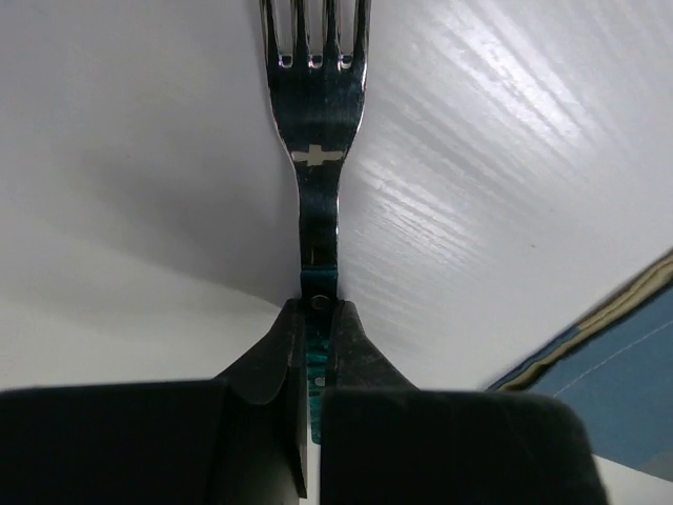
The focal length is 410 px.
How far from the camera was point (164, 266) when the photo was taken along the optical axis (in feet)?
0.445

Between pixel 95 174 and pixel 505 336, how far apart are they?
0.534 ft

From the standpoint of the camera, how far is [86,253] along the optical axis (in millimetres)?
129

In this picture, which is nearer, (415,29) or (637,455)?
(415,29)

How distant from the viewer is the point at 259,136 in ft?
0.367

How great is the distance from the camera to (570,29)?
0.104 m

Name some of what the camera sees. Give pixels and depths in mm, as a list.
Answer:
- fork (317, 158): 111 mm

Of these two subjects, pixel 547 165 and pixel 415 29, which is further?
pixel 547 165

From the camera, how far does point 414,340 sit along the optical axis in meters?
0.171

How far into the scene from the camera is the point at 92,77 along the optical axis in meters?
0.099

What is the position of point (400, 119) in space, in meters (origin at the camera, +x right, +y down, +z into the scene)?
(0.017, -0.038, 0.113)

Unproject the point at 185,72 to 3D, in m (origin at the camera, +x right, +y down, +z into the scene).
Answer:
(-0.038, -0.046, 0.100)

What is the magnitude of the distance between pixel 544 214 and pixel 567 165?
1.8cm

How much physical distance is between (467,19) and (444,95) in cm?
1.8

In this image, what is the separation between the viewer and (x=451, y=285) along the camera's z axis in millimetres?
154

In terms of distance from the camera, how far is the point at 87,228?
0.124 metres

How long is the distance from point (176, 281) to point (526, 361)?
0.155m

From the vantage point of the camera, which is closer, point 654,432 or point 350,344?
point 350,344
